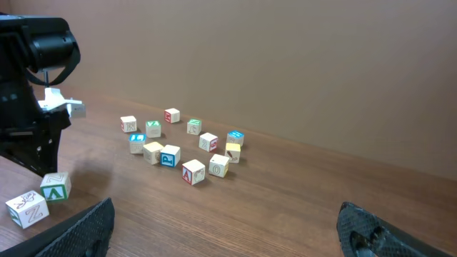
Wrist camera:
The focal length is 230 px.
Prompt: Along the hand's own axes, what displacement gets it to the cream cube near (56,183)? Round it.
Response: Left: 10in; down: 5in; forward: 8in.

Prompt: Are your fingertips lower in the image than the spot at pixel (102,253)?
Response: No.

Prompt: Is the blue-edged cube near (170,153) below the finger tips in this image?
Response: No.

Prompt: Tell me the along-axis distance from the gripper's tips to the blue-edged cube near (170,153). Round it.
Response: ~12in.

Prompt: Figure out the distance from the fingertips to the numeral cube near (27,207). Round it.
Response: ~12in.

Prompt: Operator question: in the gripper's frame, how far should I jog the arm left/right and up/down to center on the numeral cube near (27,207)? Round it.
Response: Left: 10in; down: 5in.

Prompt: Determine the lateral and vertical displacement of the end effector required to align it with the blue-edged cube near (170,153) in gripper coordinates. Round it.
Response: Left: 4in; down: 6in.

